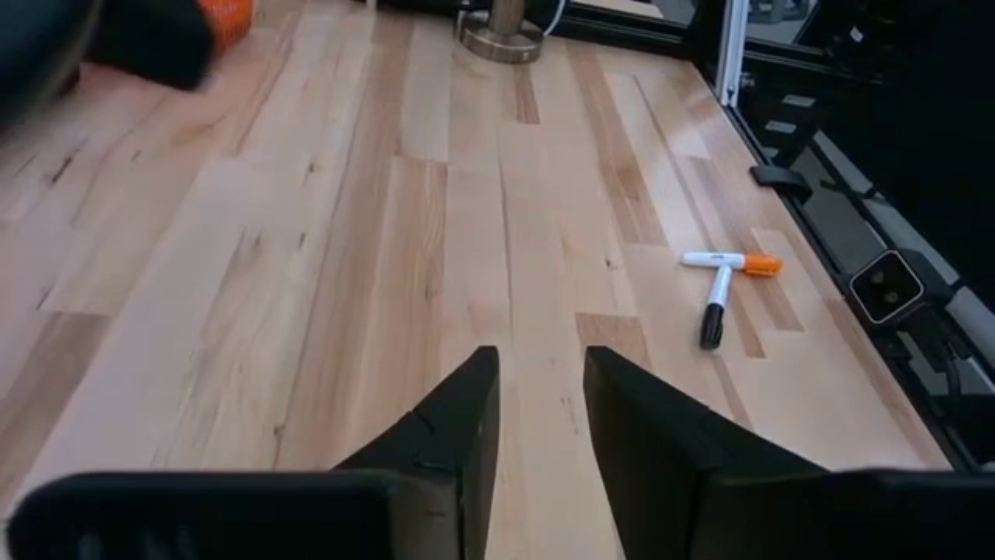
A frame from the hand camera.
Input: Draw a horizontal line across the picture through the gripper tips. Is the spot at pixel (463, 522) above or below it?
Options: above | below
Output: below
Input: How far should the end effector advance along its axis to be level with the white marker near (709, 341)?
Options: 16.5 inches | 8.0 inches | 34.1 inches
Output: 8.0 inches
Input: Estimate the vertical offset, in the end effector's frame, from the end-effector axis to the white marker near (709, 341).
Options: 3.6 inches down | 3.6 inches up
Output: 3.6 inches down
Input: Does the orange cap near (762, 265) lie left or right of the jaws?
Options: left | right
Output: right
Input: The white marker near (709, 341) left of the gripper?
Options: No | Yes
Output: No
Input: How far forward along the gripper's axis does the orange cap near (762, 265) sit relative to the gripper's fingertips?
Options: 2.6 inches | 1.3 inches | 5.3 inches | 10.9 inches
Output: 10.9 inches
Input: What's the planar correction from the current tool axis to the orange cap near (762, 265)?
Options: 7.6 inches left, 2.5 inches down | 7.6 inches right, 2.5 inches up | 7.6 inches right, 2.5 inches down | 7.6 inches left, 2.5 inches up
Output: 7.6 inches right, 2.5 inches down
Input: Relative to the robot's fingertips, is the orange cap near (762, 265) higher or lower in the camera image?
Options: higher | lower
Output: higher
